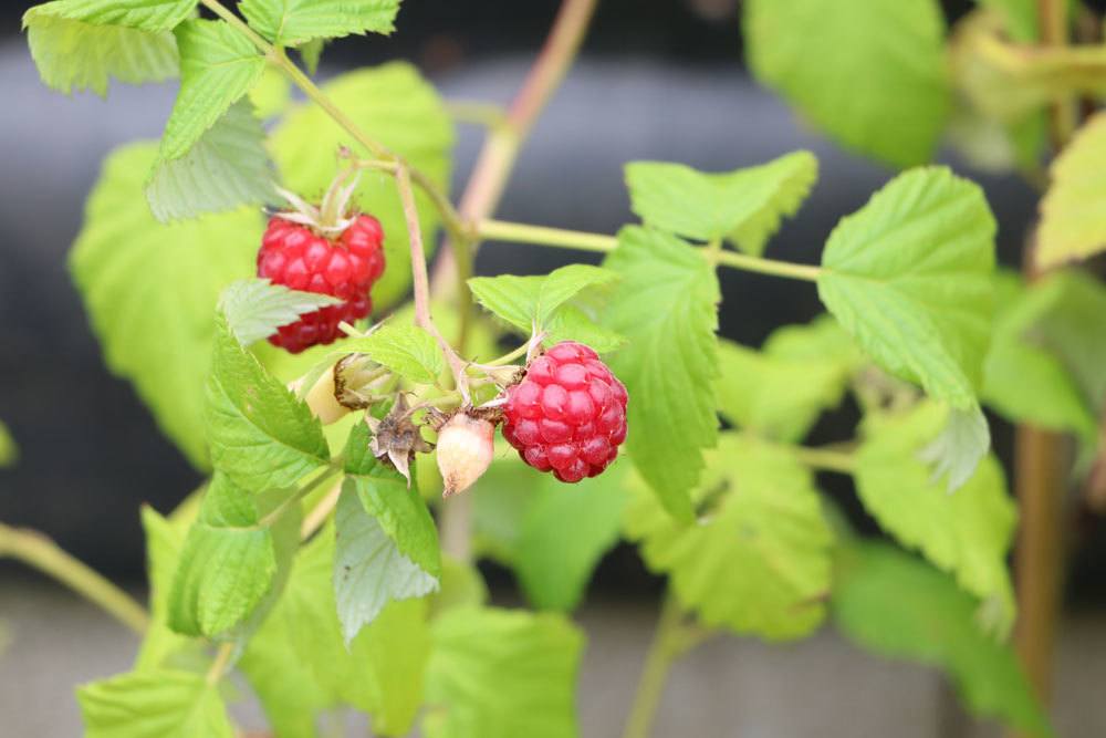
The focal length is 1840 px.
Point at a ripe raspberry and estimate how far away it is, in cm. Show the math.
Location: (566, 413)
Opposite edges: (565, 480), (569, 341)
Apparent size = sqrt((569 - 565)^2 + (480 - 341)^2) = 139 px
True size: about 1.7 cm
Distance = focal length * true size / apparent size = 1840 * 1.7 / 139 = 22.5 cm
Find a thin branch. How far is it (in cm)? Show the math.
Location: (425, 281)
Opposite edges: (396, 170), (467, 403)
Apparent size = sqrt((467 - 396)^2 + (403 - 170)^2) = 244 px
True size: about 3.2 cm
Distance = focal length * true size / apparent size = 1840 * 3.2 / 244 = 24.1 cm
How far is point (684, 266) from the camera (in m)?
0.269
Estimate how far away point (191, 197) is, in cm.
25.7
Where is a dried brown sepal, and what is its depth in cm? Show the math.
Location: (397, 438)
Opposite edges: (396, 396), (409, 486)
Apparent size = sqrt((409 - 396)^2 + (486 - 396)^2) = 91 px
True size: about 1.1 cm
Distance = focal length * true size / apparent size = 1840 * 1.1 / 91 = 22.2 cm
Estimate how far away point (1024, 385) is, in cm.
38.6
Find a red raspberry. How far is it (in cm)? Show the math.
Location: (322, 274)
Opposite edges: (283, 346), (357, 216)
Apparent size = sqrt((357 - 283)^2 + (346 - 216)^2) = 150 px
True size: about 2.1 cm
Distance = focal length * true size / apparent size = 1840 * 2.1 / 150 = 25.8 cm
